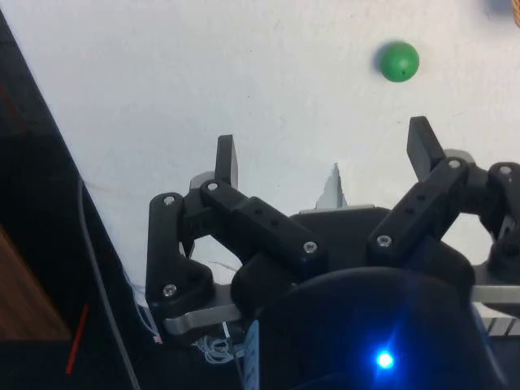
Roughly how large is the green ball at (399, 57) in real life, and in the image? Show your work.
Actual span ≈ 4.2 cm
Edge pixels: (399, 42), (399, 81)
Apparent span = 81 − 42 = 39 px
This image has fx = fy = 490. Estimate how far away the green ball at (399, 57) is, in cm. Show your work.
Distance from the camera = focal length × actual span / apparent span = 490 × 4.2 / 39 = 52.8 cm
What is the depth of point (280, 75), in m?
0.600
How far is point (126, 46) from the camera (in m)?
0.578
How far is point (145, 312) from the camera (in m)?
1.024
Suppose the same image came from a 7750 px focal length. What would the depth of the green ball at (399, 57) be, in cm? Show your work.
Distance from the camera = focal length × actual span / apparent span = 7750 × 4.2 / 39 = 834.6 cm
